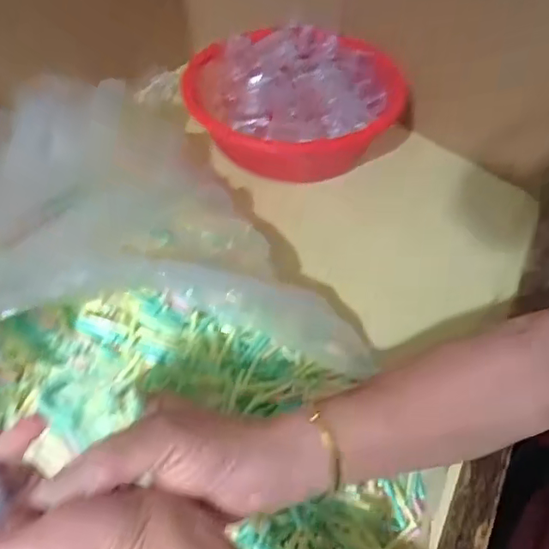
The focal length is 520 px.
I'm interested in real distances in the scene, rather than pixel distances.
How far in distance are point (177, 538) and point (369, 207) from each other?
17.85 inches

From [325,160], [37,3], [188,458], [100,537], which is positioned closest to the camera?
[100,537]

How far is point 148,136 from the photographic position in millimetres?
559

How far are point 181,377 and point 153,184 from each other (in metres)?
0.216

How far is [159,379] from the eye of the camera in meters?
0.392

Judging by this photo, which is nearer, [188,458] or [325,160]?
[188,458]

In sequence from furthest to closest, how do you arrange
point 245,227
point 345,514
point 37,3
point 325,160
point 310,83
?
1. point 37,3
2. point 310,83
3. point 325,160
4. point 245,227
5. point 345,514

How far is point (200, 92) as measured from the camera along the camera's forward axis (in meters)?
0.652

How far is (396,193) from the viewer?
24.35 inches

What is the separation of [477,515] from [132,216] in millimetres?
374

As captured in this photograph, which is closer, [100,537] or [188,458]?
[100,537]

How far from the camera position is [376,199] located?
0.621 m

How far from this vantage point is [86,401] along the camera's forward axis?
273 mm

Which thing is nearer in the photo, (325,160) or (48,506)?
(48,506)

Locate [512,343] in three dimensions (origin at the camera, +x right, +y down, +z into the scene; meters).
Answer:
(0.155, 0.045, 0.341)

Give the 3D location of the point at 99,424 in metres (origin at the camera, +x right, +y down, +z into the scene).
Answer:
(-0.089, 0.076, 0.267)

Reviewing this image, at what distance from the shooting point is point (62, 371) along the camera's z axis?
0.397 metres

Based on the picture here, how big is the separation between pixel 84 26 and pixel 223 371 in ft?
1.953

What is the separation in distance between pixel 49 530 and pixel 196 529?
0.067m

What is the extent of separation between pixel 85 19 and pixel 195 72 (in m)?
0.240

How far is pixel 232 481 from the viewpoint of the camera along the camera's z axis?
27.8cm

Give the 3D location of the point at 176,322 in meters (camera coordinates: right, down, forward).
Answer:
(-0.080, 0.039, 0.426)

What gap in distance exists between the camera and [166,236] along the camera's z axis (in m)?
0.480
